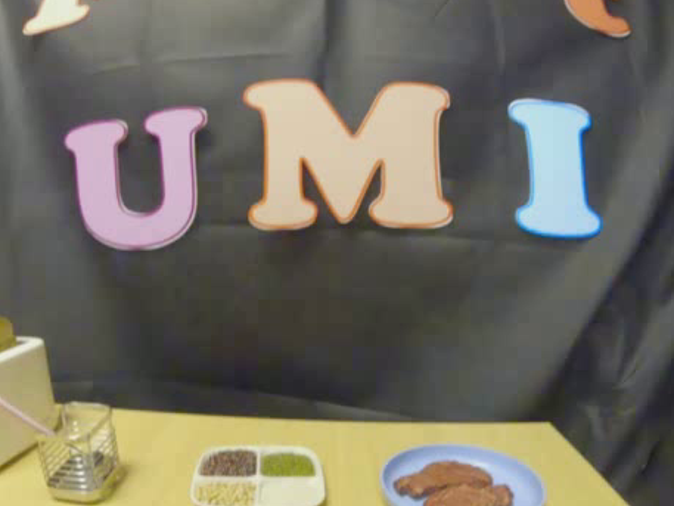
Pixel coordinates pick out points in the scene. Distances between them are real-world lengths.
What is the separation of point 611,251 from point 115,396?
1.05m

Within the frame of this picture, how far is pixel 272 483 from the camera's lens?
47.9 centimetres

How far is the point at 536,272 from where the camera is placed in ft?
2.68

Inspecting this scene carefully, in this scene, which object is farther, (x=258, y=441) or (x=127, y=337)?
(x=127, y=337)

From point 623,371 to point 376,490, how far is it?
1.869 ft

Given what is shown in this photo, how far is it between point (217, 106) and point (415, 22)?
422 mm

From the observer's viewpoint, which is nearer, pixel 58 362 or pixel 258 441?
pixel 258 441

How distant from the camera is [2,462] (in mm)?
491

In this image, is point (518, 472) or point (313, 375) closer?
point (518, 472)

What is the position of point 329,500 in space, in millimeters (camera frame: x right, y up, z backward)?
(-4, -314, -474)

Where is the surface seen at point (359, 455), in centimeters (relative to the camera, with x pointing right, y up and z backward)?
(3.3, -30.2, -58.5)

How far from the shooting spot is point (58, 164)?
0.92 meters

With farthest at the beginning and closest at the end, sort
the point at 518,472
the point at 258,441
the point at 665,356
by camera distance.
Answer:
the point at 665,356
the point at 258,441
the point at 518,472

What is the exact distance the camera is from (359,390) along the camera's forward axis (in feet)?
2.81

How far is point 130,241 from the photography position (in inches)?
35.64

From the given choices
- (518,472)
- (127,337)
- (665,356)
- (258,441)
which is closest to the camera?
(518,472)

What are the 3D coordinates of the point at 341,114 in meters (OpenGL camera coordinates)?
(0.013, 0.294, -0.855)

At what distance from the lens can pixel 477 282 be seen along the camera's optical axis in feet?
2.72

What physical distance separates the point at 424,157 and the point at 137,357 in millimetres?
708

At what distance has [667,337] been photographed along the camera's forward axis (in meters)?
0.75

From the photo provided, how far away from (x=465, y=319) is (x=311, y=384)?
314 millimetres

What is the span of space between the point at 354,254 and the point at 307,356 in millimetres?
230

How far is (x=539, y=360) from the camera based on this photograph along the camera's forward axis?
797 millimetres
